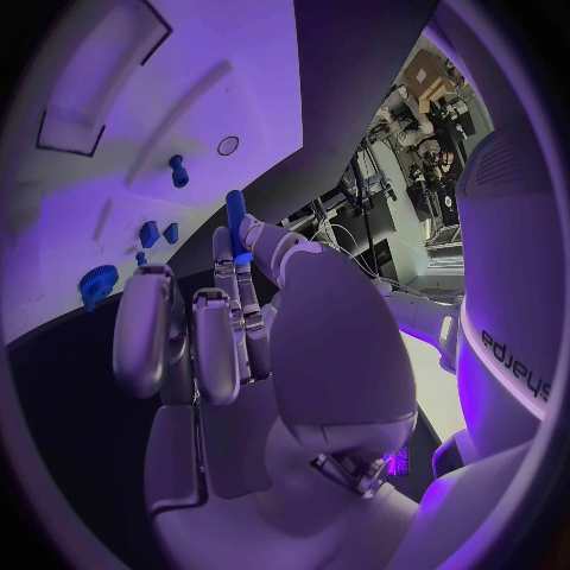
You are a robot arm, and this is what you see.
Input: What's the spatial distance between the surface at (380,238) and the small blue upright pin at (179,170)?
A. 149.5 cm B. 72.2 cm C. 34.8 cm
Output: A
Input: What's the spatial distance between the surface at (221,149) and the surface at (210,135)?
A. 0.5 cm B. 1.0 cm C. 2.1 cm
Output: C
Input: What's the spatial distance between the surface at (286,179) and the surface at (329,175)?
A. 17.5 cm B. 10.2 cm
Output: A
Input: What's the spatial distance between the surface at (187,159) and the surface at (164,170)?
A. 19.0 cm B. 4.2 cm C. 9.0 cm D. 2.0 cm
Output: D
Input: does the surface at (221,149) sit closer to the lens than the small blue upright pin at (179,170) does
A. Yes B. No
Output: B
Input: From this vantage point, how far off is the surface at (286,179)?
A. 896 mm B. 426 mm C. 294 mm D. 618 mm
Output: C
